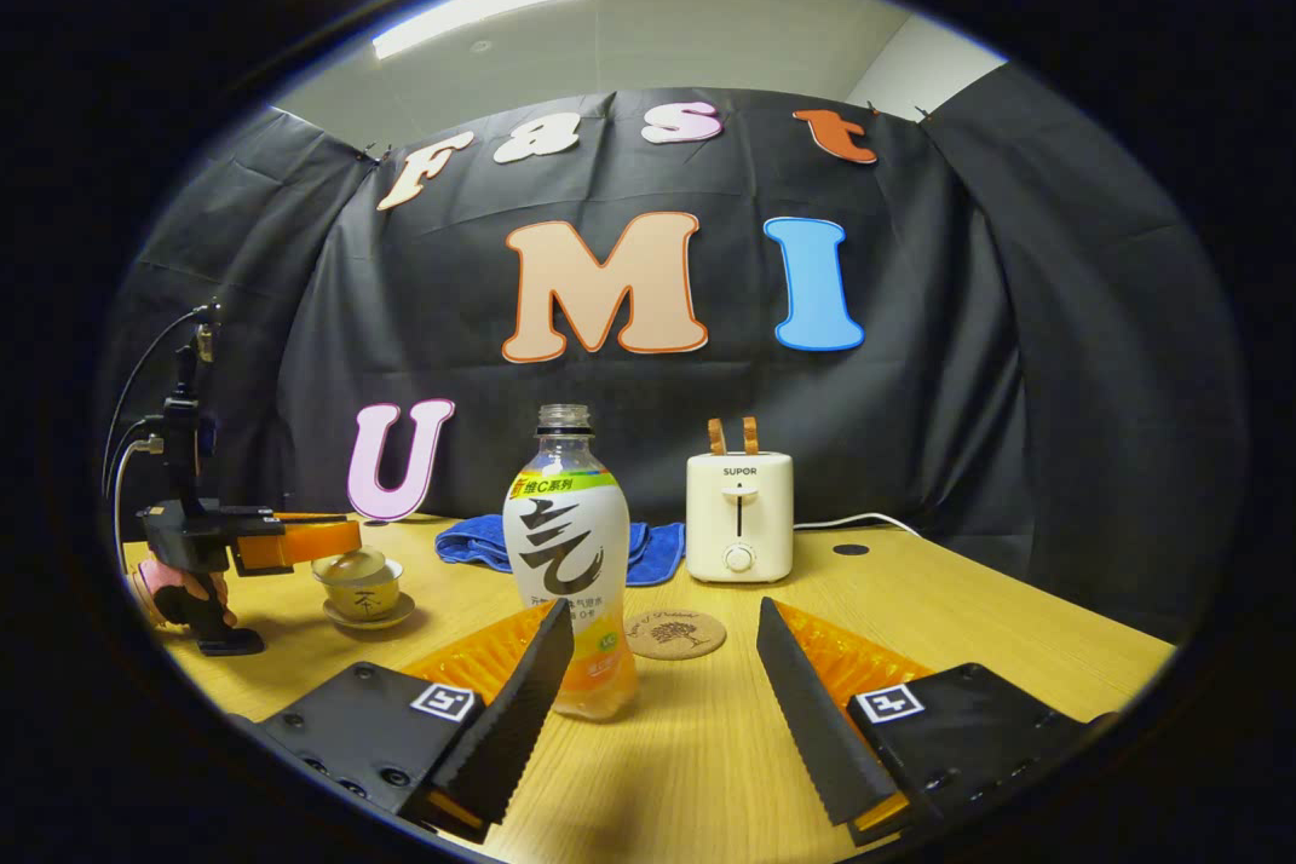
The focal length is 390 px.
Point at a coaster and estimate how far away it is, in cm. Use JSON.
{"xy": [675, 632], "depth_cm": 32.4}
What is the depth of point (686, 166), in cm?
75.7
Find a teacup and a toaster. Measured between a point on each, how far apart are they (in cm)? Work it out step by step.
Teacup: at (360, 587), depth ≈ 24.1 cm
Toaster: at (737, 517), depth ≈ 45.4 cm
Gap across the image ≈ 36.5 cm
Depth gap = 45.4 - 24.1 = 21.3 cm
Distance = √(gap across the image² + depth gap²) = √(36.5² + 21.3²) = 42.3 cm
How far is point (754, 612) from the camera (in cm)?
36.5
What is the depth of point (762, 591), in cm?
42.4
